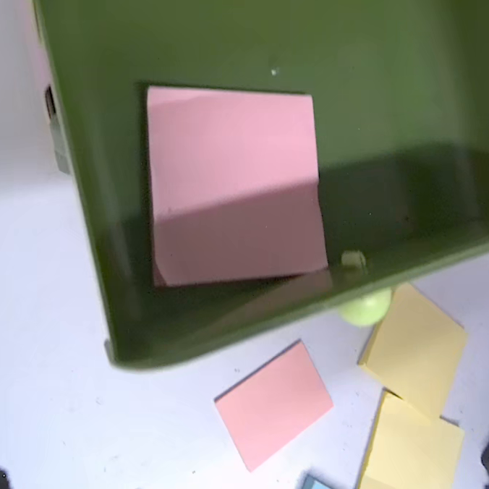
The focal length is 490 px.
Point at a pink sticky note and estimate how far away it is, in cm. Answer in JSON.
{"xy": [270, 408], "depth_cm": 35.0}
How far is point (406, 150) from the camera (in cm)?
24.6
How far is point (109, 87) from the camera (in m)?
0.191
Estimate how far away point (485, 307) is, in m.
0.430
